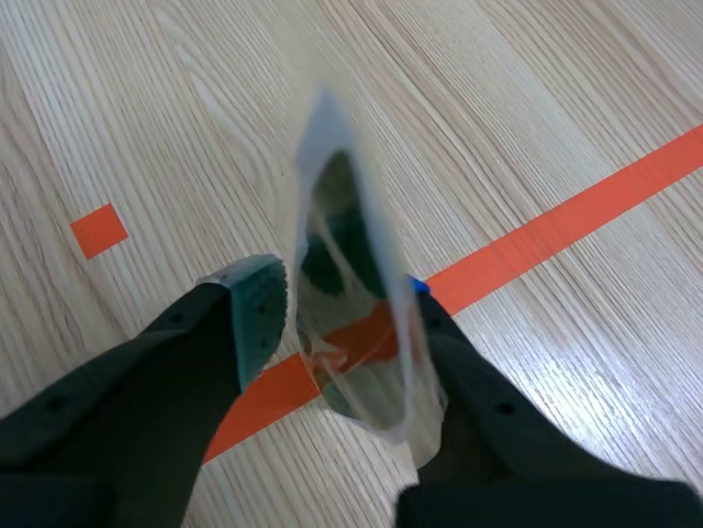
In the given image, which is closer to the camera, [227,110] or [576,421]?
[576,421]

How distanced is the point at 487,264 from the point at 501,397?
0.493 ft

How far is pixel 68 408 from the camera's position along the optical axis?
6.4 centimetres

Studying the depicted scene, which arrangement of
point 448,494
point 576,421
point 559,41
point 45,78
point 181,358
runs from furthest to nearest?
1. point 559,41
2. point 45,78
3. point 576,421
4. point 181,358
5. point 448,494

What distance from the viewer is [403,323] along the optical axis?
9.4 centimetres

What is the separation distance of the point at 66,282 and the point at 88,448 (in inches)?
6.21

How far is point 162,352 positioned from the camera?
0.081 metres

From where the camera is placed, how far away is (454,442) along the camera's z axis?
0.076m

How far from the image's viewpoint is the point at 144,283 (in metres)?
0.194

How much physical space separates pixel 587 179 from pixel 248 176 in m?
0.185

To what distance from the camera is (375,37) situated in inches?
10.08

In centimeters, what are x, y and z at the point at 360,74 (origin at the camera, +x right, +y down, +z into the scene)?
(0.1, -10.8, 24.6)

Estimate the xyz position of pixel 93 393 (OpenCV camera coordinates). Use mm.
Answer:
(-42, 21, 67)

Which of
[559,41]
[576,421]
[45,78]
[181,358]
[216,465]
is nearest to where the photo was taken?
[181,358]

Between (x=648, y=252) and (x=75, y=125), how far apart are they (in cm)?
30.7

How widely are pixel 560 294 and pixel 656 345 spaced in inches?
2.10

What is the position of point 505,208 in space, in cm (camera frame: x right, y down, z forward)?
(7.8, -2.8, 22.7)

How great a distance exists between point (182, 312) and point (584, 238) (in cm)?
20.8

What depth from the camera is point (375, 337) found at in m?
0.099

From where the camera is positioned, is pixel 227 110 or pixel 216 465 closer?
pixel 216 465

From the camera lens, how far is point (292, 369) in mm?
189

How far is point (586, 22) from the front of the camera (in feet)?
0.919

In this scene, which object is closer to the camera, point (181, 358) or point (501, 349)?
point (181, 358)
